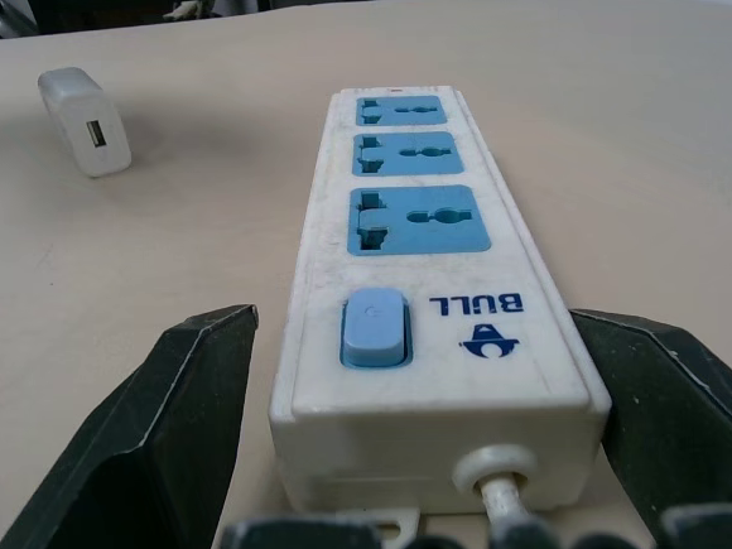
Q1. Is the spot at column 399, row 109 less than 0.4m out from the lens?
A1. yes

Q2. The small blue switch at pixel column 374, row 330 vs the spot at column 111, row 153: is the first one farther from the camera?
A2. no

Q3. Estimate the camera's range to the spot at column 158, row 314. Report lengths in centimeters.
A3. I'd estimate 15.6cm.

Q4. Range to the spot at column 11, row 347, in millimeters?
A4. Depth: 144mm.

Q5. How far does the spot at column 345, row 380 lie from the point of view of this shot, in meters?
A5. It's roughly 0.080m from the lens.

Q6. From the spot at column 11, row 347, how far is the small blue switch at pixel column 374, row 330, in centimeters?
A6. roughly 12.1cm

